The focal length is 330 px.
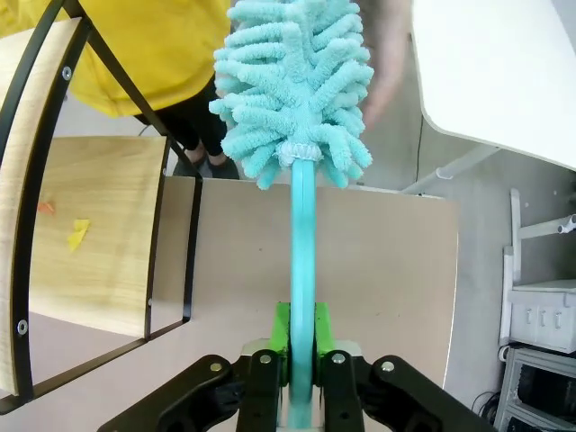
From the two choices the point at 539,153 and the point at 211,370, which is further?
the point at 539,153

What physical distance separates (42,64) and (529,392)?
1.584m

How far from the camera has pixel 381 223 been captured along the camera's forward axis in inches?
17.34

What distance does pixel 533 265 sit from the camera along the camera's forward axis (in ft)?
3.888

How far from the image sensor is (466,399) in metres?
1.116

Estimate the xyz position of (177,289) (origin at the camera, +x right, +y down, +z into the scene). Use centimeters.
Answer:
(-15.1, 9.2, 45.9)

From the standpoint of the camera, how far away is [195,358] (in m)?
0.442

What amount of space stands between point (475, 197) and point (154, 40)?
4.351 ft

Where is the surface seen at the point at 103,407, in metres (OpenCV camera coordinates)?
(-0.304, 0.309, 0.442)

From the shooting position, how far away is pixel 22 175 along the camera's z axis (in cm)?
12.8

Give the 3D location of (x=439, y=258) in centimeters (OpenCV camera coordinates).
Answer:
(22.3, 4.6, 42.4)

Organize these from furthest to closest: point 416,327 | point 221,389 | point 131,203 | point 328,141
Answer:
1. point 416,327
2. point 131,203
3. point 328,141
4. point 221,389

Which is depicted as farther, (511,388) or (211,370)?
(511,388)

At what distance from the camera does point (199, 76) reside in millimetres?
500

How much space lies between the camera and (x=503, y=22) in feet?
1.491

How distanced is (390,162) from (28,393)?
1.347 m

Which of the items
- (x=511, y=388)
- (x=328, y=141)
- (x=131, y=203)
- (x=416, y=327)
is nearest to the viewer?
(x=328, y=141)

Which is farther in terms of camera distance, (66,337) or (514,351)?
(514,351)

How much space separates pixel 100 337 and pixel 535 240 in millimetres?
1654

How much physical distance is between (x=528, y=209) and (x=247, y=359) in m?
1.587

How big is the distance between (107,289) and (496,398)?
1552mm

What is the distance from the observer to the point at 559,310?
2.751ft

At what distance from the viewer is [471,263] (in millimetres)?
1197
